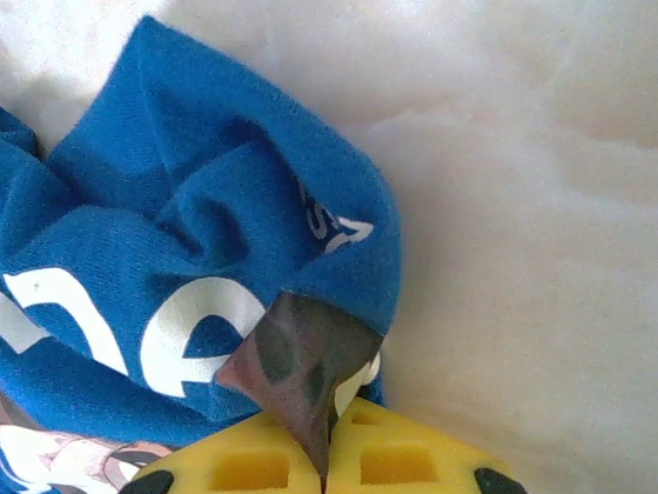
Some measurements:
**please estimate depth for the t-shirt at <174, 229>**
8.1 centimeters

**Give me the depth of pixel <91, 489>.**
12.8 centimeters

**Need depth of pixel <491, 348> from the camera.**
7.2 centimeters

**What distance is there between the t-shirt at <174, 229> and pixel <56, 425>?**
6.0 centimeters

**Who's closer to the camera, pixel <561, 440> or pixel <56, 425>?**
pixel <561, 440>

**Would you say pixel <464, 59> lies more than 4.1 centimeters from where the camera is? Return a boolean.**
true

**Estimate how far from the lens pixel <289, 182> is.**
7.6 centimeters

**Tell me the distance from the viewpoint to pixel <502, 188>.**
6.3 centimeters

